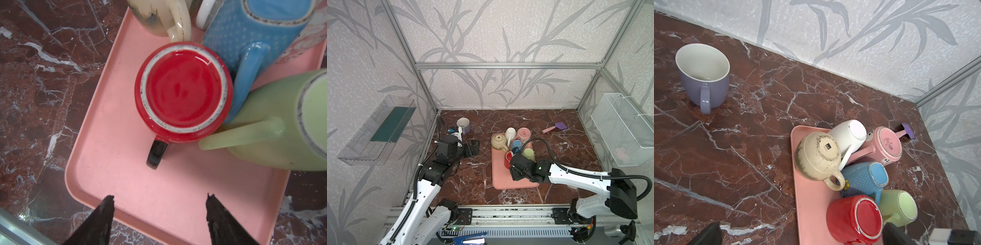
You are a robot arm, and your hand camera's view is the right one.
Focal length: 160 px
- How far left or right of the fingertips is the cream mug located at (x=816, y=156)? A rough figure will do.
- 3 cm to the right
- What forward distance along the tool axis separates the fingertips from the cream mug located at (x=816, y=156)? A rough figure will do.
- About 21 cm
